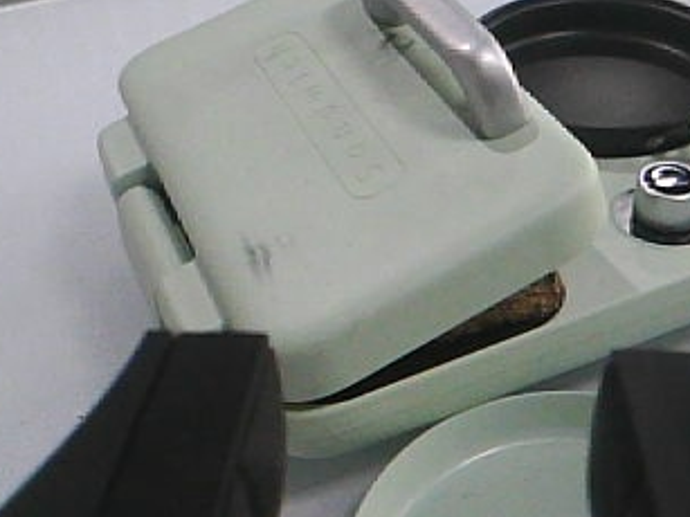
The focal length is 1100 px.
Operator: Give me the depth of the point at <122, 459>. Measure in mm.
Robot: 93
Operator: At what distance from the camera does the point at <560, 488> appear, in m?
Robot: 0.475
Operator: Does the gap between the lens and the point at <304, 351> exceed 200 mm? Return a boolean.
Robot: true
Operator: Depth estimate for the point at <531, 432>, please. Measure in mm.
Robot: 494
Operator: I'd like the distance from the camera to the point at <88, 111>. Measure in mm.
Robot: 763
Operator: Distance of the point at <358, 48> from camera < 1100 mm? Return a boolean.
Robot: true
